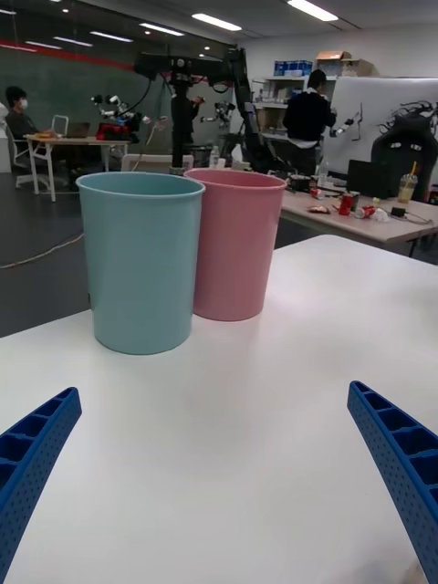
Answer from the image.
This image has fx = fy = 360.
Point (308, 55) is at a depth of 7103 mm.
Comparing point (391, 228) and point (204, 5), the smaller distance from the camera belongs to point (391, 228).
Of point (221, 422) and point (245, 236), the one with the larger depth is point (245, 236).
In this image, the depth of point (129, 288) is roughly 452 mm.
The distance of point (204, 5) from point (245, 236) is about 7404 mm.
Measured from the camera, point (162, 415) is 405 mm away.
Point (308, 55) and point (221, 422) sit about 8515 mm from each other.
